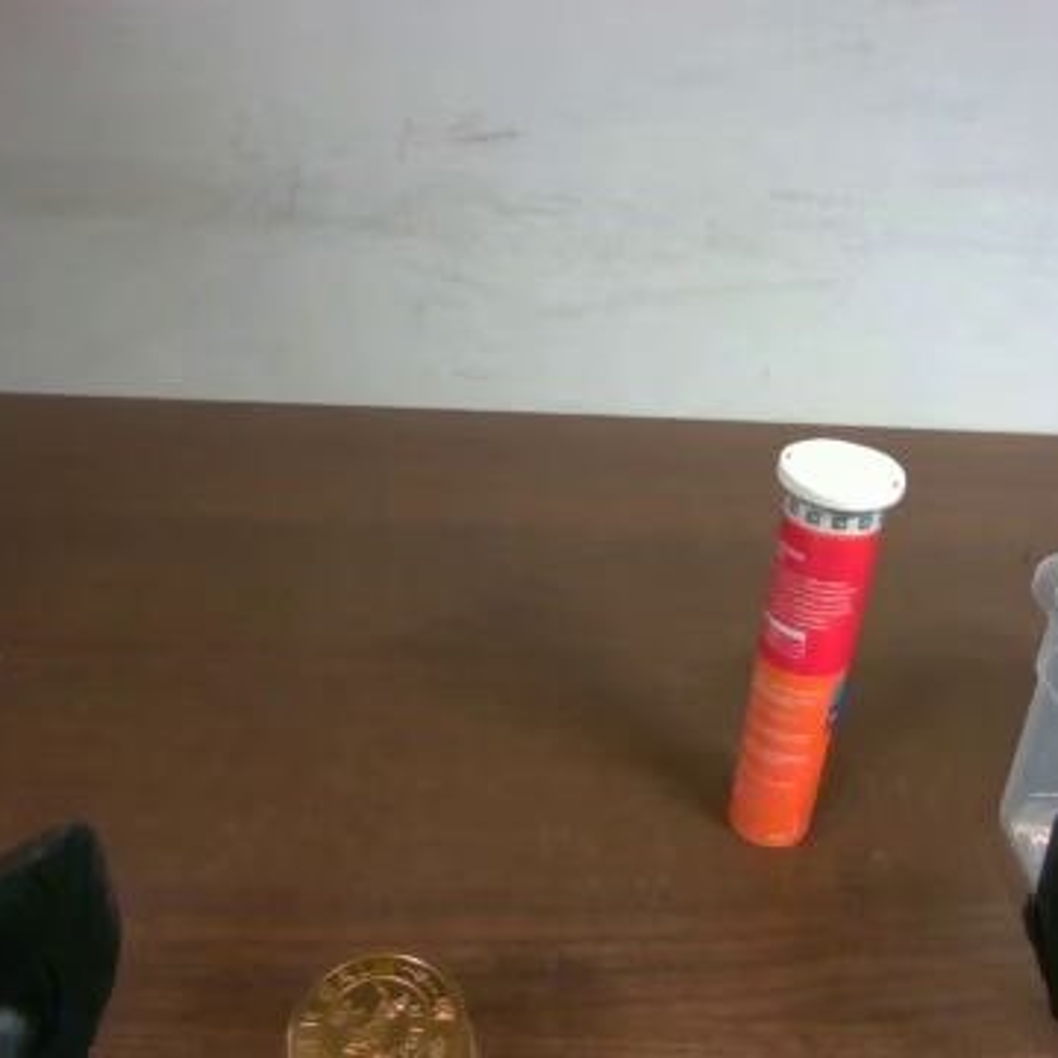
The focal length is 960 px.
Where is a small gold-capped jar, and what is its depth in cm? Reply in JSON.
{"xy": [383, 1012], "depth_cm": 20.6}
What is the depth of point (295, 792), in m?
0.332
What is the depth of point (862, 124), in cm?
54.7
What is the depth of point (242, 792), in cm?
33.1
